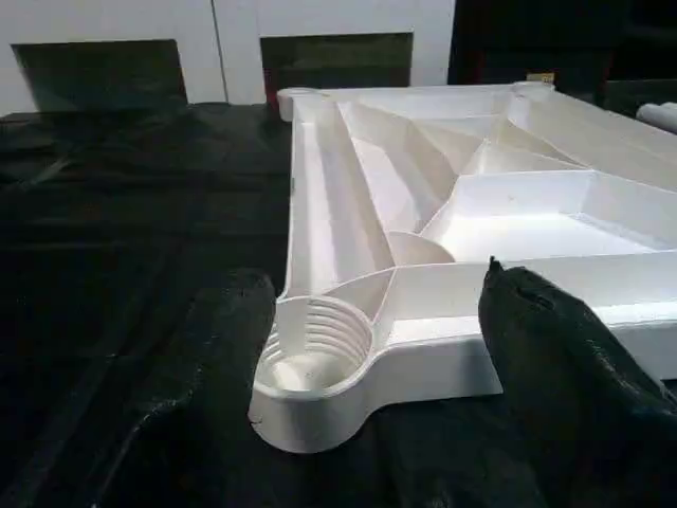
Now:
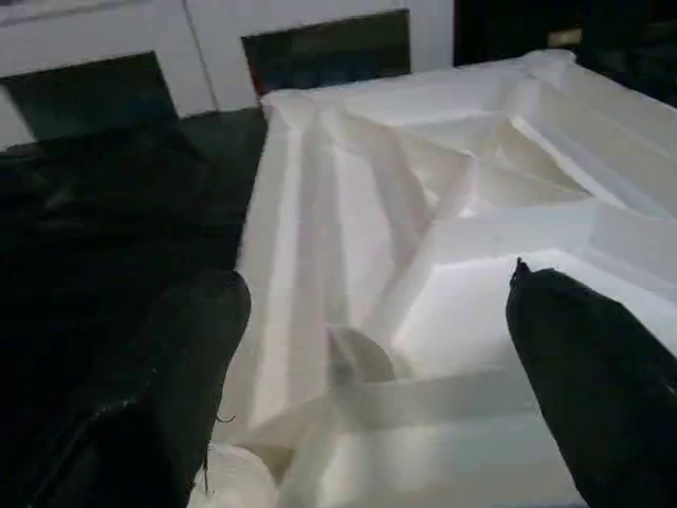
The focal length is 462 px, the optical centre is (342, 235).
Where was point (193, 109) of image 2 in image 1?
[203, 100]
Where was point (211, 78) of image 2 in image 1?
[226, 72]
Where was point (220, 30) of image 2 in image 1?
[242, 28]
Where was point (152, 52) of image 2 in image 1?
[172, 40]
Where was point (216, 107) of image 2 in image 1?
[226, 99]
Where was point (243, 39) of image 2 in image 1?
[262, 40]
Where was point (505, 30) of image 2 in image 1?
[492, 64]
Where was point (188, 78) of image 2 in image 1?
[204, 69]
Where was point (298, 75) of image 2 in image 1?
[307, 80]
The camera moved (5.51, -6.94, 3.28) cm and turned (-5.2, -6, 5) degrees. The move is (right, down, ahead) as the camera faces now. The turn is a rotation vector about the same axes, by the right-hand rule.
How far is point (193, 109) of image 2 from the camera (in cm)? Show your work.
In image 1: (203, 100)
Lens distortion: small
Without the rotation = (203, 100) rotated by (5.2, 6, -5) degrees = (238, 68)
Shift in x = 238 − 193 = 45 px
Pixels from centre = 238 − 342 = -104 px
Depth = (focal length × move right − pixels from centre × move ahead) / shift = (462 × 5.51 − (-104) × 3.28) / 45 = (2545.62 − (-341.12)) / 45 = 2886.74 / 45 = 64.1 cm
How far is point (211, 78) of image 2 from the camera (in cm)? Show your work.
In image 1: (226, 72)
Lens distortion: small
Without the rotation = (226, 72) rotated by (5.2, 6, -5) degrees = (257, 36)
Shift in x = 257 − 211 = 46 px
Pixels from centre = 257 − 342 = -85 px
Depth = (focal length × move right − pixels from centre × move ahead) / shift = (462 × 5.51 − (-85) × 3.28) / 46 = (2545.62 − (-278.8)) / 46 = 2824.42 / 46 = 61.4 cm
